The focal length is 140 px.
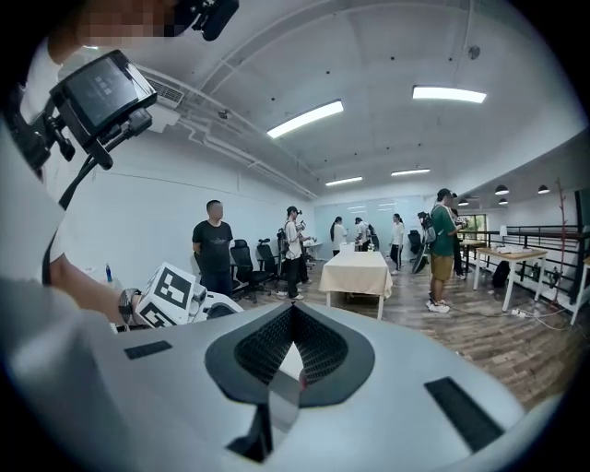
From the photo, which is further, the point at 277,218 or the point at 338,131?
the point at 277,218

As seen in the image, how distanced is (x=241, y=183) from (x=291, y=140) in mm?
1823

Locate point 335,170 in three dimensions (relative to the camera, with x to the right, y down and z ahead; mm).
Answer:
(1588, -2528, 4925)

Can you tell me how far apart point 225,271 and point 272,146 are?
130.90 inches

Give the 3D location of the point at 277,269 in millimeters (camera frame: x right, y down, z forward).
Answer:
(-413, 840, 3425)

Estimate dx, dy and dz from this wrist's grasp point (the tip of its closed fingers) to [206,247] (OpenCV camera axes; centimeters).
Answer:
(-102.8, 8.3, 140.6)

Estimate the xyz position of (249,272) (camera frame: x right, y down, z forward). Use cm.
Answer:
(-91.0, 74.9, 275.8)

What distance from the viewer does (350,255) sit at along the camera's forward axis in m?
2.305

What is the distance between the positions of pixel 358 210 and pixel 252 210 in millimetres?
3929

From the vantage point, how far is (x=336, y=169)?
16.050 feet

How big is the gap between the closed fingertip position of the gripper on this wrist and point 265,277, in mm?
2734

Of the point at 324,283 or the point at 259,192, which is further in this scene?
the point at 259,192

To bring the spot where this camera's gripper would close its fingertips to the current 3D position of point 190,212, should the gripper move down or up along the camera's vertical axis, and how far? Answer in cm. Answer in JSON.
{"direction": "up", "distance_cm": 46.8}

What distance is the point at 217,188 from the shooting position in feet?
8.398

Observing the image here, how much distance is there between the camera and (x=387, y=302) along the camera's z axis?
1.901 m

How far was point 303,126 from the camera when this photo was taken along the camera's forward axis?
2798 millimetres

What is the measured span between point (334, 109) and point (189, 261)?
318.9 cm

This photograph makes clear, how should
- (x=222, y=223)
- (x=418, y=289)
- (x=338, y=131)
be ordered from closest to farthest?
(x=222, y=223), (x=418, y=289), (x=338, y=131)

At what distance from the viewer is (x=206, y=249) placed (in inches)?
59.55

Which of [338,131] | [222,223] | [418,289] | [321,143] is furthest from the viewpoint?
[321,143]

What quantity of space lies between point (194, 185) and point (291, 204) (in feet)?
10.663

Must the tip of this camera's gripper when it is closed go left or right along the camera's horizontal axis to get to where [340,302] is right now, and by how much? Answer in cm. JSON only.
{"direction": "right", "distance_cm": 79.6}

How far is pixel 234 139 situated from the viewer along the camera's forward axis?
262.3 cm

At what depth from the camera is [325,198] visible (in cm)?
567.6

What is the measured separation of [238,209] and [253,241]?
83.3 cm

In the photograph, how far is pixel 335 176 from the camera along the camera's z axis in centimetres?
518.6

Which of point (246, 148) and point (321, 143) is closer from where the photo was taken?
point (246, 148)
